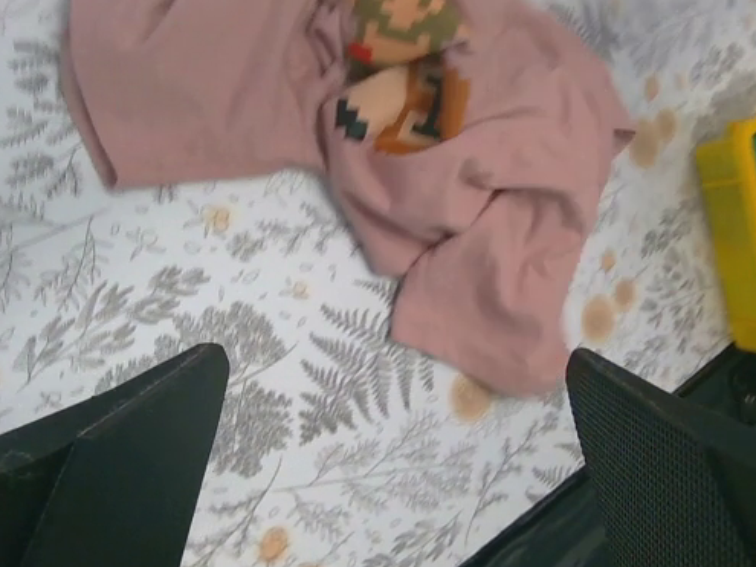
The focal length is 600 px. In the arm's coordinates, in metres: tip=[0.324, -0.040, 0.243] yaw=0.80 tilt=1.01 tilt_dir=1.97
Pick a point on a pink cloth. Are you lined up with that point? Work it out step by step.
Pink cloth: pixel (206, 78)
Spot straight below the gripper: (186, 321)
Gap right in the image ≈ 0.008 m
Gap up in the image ≈ 0.141 m
Image right, in the arm's axes = (cos(yaw), sin(yaw)) = (cos(0.80), sin(0.80)) = (0.697, 0.717)
Image up, in the arm's axes = (-sin(yaw), cos(yaw)) = (-0.717, 0.697)
Move = gap right · image right + gap up · image up = 0.008 · (0.697, 0.717) + 0.141 · (-0.717, 0.697) = (-0.096, 0.104) m
New position = tip + move = (0.324, -0.040) + (-0.096, 0.104) = (0.228, 0.064) m
Distance to move = √((-0.096)² + 0.104²) = 0.142 m
Lined up (within 0.02 m)? 0.142 ≥ 0.02, so no
